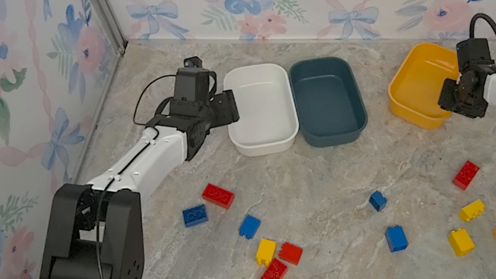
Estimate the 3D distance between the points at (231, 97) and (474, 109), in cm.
53.6
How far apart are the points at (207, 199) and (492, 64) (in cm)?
64.7
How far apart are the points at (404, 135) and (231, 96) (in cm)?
45.0
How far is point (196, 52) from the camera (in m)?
1.208
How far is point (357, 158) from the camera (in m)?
0.994
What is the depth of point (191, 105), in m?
0.712
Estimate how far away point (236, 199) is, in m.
0.929
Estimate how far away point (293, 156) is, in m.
0.997
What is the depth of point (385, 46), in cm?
122.6
